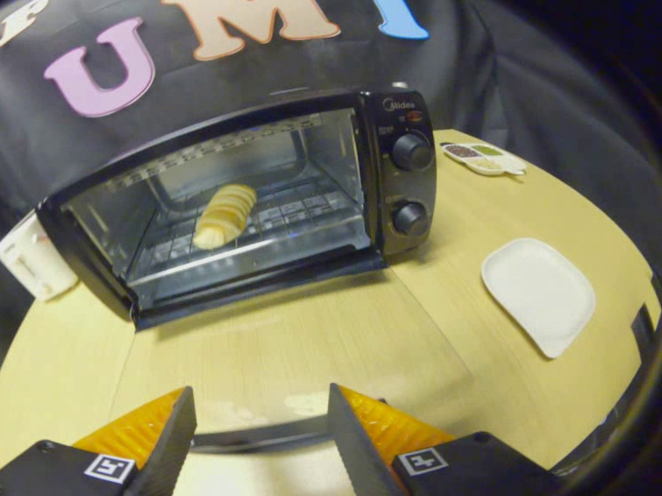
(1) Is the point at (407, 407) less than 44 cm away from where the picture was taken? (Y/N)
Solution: Y
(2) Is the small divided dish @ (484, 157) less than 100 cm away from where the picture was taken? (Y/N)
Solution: Y
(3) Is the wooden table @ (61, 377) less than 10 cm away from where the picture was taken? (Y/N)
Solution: N
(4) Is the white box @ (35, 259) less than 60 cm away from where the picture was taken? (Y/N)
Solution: Y
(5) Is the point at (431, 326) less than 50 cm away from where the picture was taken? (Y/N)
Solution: Y
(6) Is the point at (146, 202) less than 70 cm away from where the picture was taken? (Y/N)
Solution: Y
